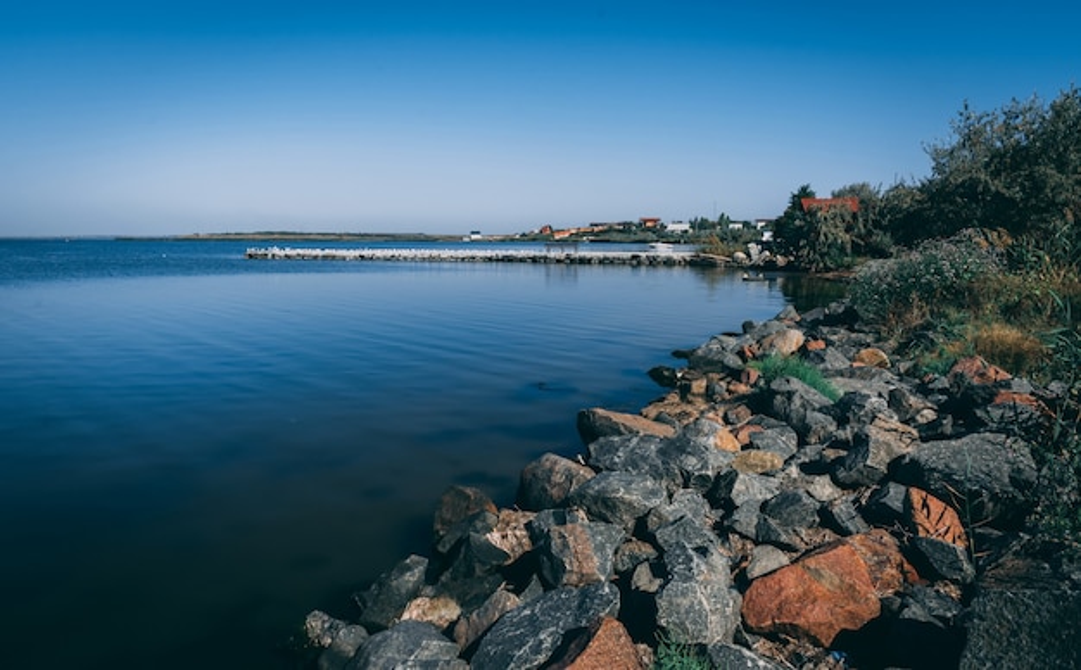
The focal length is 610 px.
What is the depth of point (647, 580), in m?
5.404
